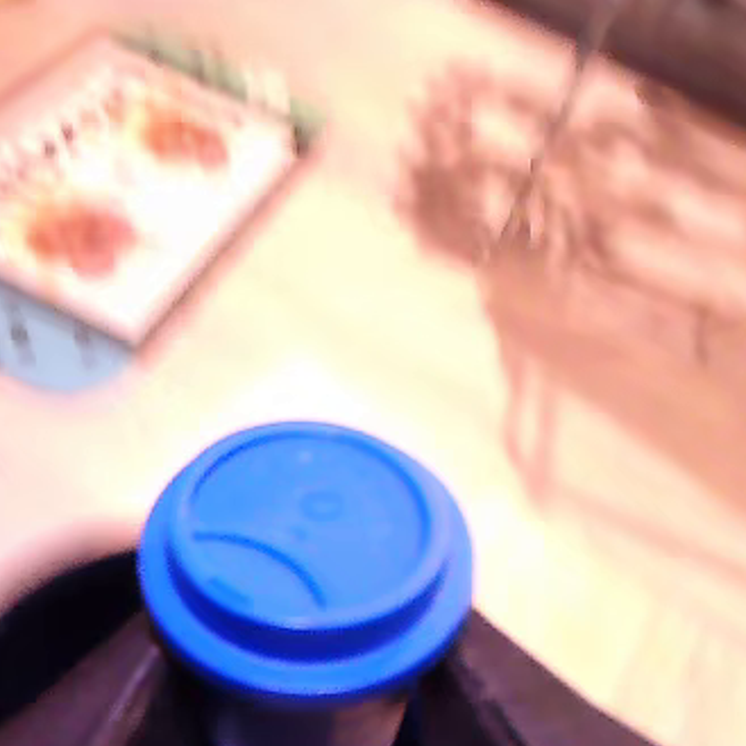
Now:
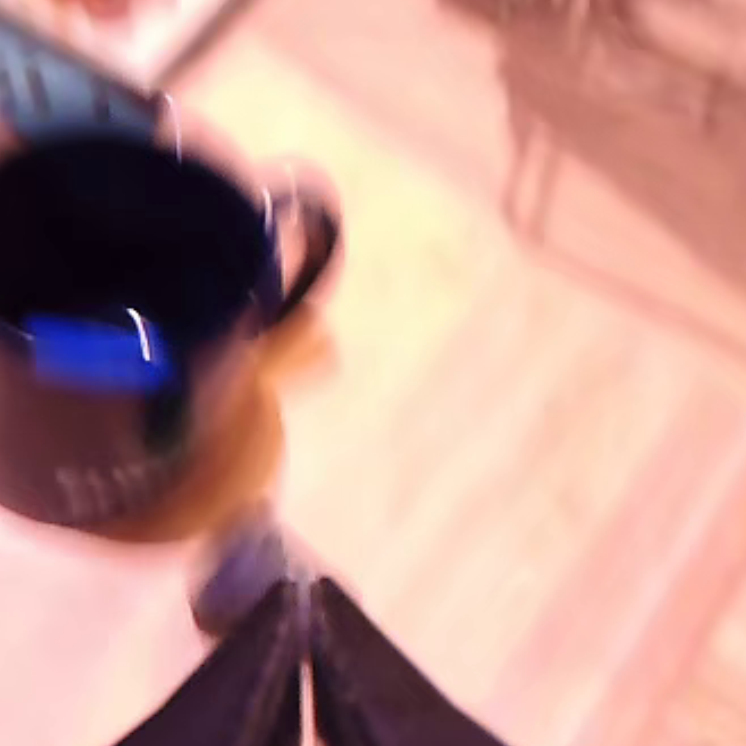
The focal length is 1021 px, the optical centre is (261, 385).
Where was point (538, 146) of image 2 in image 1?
[532, 382]
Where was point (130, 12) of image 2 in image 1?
[116, 265]
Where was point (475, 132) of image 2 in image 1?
[468, 370]
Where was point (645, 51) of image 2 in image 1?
[626, 284]
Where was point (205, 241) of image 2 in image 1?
hidden
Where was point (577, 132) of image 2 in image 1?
[570, 366]
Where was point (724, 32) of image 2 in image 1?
[701, 264]
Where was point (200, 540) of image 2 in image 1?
out of view
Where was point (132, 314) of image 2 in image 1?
out of view
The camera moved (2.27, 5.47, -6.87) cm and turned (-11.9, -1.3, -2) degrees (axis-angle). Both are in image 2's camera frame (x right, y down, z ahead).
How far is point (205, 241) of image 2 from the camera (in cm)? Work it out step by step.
Same point in image 1: hidden, so can't triangulate
Depth by eye ~ 27.1 cm
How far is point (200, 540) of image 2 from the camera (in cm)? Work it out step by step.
Same point in image 1: out of view, so can't triangulate
Depth by eye ~ 30.6 cm
